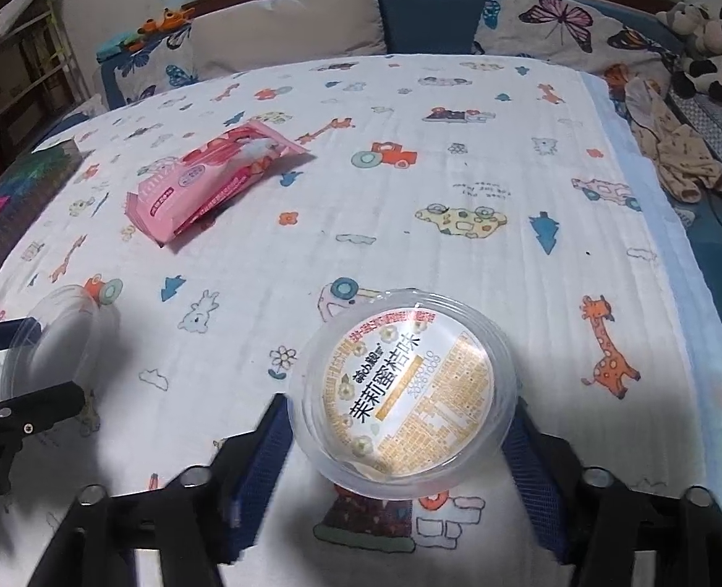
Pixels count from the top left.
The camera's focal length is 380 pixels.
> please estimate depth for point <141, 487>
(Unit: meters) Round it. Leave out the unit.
0.13
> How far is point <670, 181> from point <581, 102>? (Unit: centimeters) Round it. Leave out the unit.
58
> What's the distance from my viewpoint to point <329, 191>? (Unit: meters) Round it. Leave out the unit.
0.23
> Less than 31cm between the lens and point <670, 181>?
no
